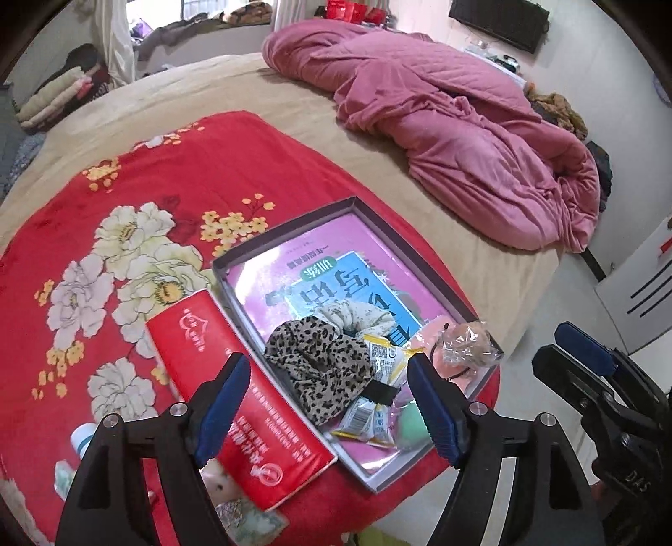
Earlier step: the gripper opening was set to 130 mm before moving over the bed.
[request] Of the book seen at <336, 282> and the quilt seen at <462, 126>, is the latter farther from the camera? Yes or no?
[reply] Yes.
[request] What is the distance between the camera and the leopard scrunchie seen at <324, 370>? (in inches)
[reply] That's 9.7 inches.
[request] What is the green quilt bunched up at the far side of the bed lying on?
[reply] The bunched-up quilt is pink, not green, and it lies on a beige bed sheet.
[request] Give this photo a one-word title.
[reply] Bedroom
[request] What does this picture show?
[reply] A gripper is held over a bed with a floral blanket, where a shallow box of small items sits next to a red packet and a thick quilt is bunched up behind.
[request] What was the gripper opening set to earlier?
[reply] 130 mm
